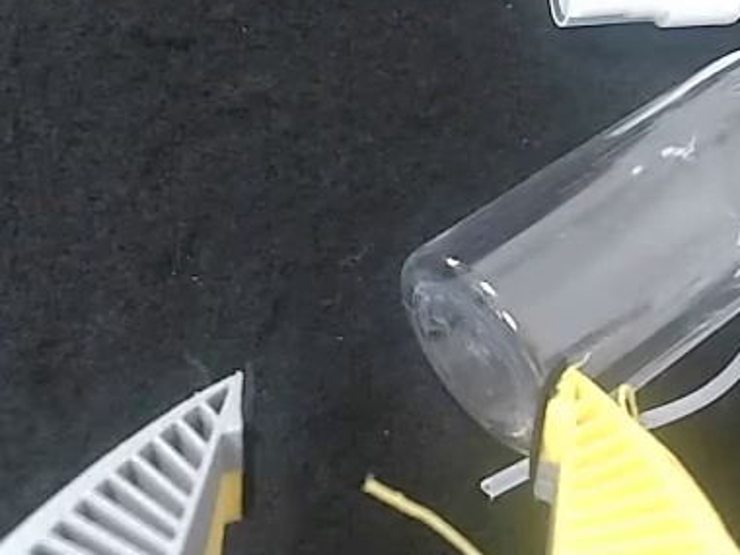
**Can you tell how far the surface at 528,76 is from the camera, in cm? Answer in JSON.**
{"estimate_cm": 20.6}

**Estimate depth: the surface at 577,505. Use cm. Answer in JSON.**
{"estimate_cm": 10.4}

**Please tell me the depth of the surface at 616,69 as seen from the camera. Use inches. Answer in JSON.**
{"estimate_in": 8.2}

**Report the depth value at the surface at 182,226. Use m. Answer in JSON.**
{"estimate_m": 0.181}

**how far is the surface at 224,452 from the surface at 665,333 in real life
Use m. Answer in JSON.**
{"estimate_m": 0.076}

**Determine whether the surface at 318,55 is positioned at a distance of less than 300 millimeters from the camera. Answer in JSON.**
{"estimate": true}

